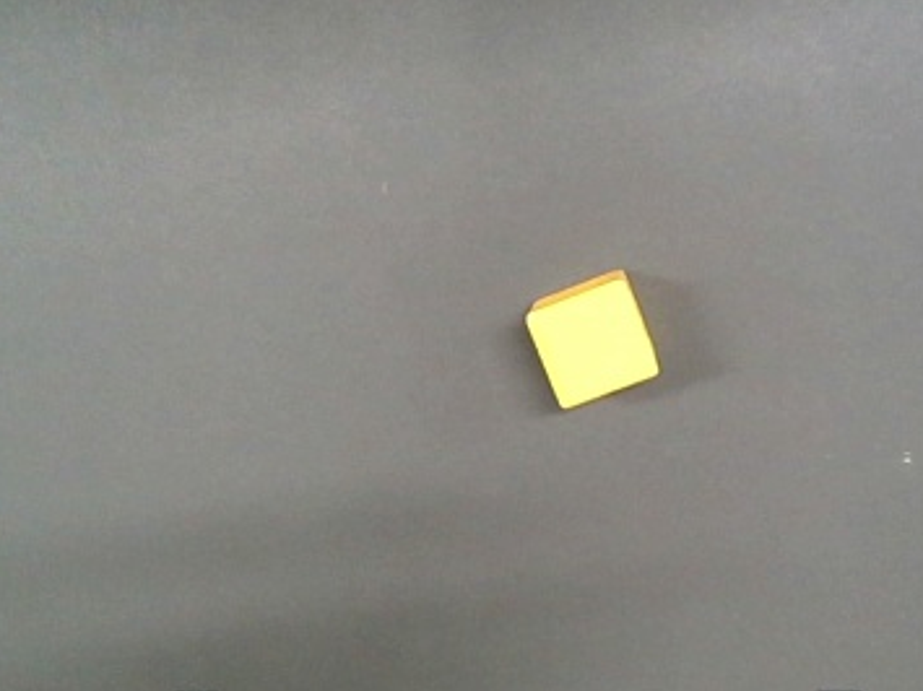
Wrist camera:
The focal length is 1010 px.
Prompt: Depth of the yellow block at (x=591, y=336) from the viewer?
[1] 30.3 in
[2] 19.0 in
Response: [2]

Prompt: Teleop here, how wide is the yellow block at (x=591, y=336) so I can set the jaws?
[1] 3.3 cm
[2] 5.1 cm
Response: [2]

